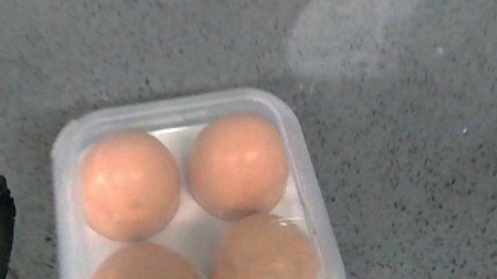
- the egg at pixel (x=131, y=173) side-to-side offset: 3.6 centimeters left
- distance from camera to the egg at pixel (x=131, y=173): 22.4 centimeters
